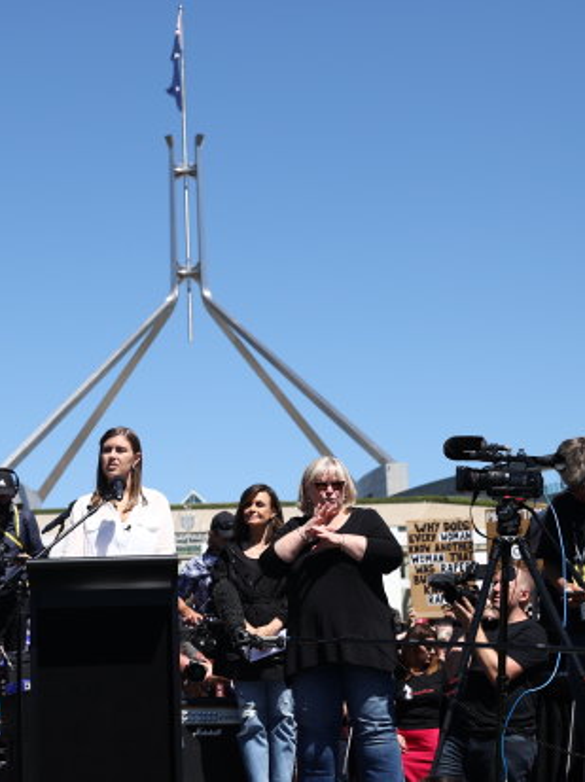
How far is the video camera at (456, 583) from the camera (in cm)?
628.5
